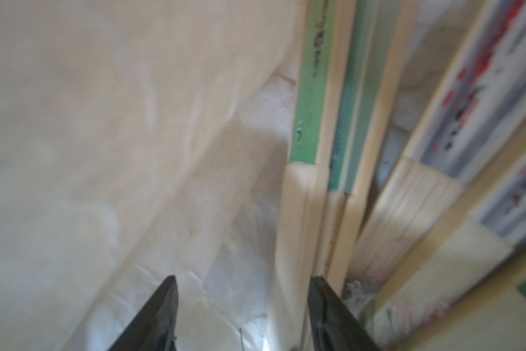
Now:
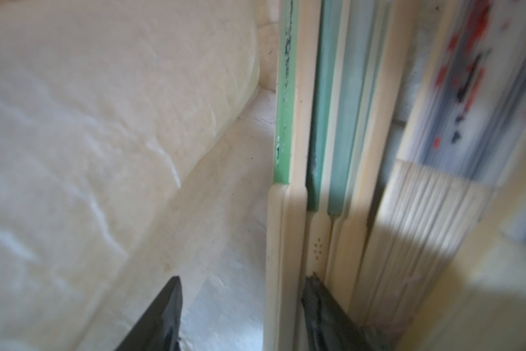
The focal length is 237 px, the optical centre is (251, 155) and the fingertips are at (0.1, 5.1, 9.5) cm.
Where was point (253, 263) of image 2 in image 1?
[259, 230]
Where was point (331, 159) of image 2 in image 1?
[351, 147]
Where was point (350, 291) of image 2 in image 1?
[350, 252]
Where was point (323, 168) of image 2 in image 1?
[345, 155]
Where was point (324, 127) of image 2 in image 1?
[349, 120]
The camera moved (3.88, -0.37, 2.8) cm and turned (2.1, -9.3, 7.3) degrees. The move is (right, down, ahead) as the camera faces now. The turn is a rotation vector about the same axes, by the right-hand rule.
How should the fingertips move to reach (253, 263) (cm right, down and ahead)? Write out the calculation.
In image 1: (259, 230)
Lens distortion: small
With the camera's turn undone = (259, 230) rotated by (-2.1, 9.3, -7.3) degrees = (309, 237)
Disparity in x = 309 − 253 = 56 px
Pixels from centre = 309 − 251 = 58 px
Depth = (focal length × move right − pixels from centre × move ahead) / disparity = (237 × 3.88 − 58 × 2.8) / 56 = (919.56 − 162.4) / 56 = 757.16 / 56 = 13.5 cm
Right of the camera ≈ 0.1 cm
Down from the camera ≈ 5.7 cm
Offset = (right, down, depth) − fingertips = (0.1, 5.7, 13.5) − (0.1, 5.1, 9.5) = (0.0, 0.6, 4.0) cm
Would the fingertips close on that exact spot? no
